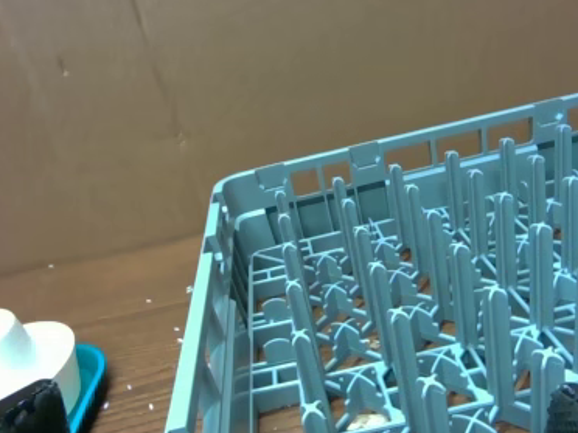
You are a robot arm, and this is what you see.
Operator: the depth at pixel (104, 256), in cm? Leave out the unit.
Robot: 66.0
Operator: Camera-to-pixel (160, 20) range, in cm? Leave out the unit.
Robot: 54.5
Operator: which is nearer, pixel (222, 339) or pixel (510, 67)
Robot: pixel (222, 339)
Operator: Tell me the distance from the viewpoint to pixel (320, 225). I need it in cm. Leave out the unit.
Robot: 51.6
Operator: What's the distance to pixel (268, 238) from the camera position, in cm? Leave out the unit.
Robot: 51.4
